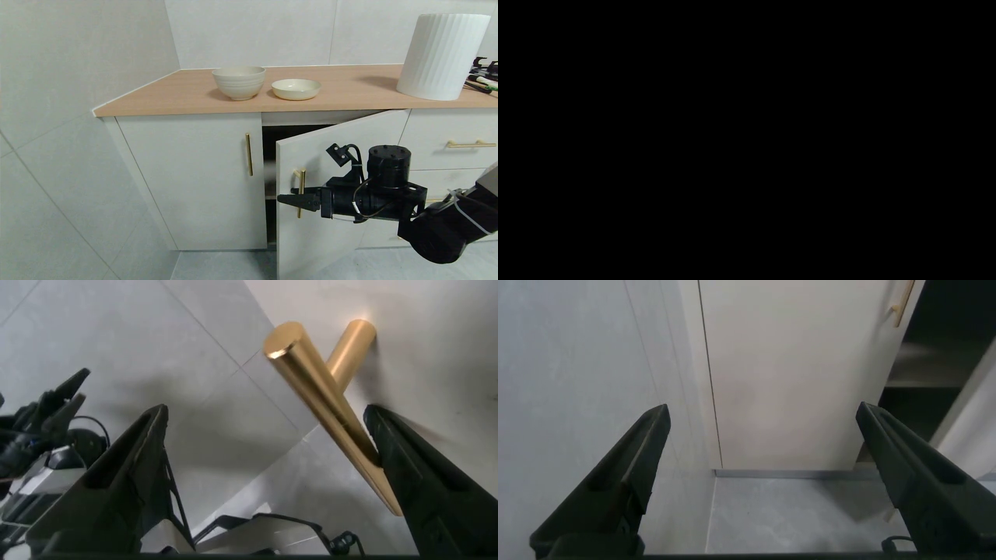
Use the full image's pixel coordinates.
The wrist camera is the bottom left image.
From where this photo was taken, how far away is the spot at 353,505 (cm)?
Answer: 72.3 centimeters
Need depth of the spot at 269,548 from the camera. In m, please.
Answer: 0.687 meters
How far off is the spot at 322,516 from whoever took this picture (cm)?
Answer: 77.5 centimeters
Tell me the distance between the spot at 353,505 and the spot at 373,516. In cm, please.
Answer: 5.6 centimeters
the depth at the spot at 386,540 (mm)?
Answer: 636 millimeters
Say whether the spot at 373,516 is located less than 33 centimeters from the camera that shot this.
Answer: No
